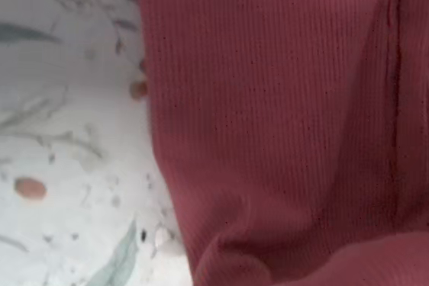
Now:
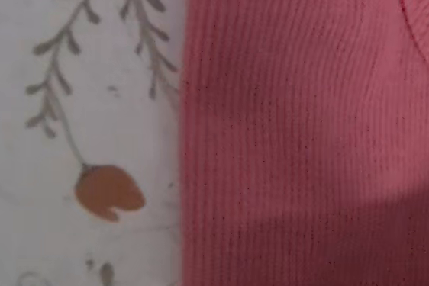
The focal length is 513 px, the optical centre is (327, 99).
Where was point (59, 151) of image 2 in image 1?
out of view
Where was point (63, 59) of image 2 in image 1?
out of view
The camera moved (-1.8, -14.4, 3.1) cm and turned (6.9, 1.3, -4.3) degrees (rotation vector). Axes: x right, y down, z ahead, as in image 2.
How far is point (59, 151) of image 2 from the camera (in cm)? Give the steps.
Match in image 1: out of view, so can't triangulate
Depth by eye ≈ 8.7 cm
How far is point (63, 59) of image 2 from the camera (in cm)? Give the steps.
Match in image 1: out of view, so can't triangulate
Depth by eye ≈ 8.6 cm
